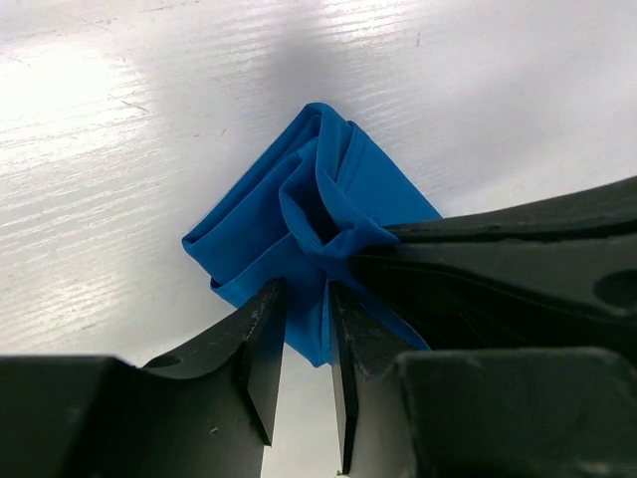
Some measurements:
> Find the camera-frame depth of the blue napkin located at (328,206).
113 millimeters
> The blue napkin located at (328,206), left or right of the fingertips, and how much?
8 millimeters right
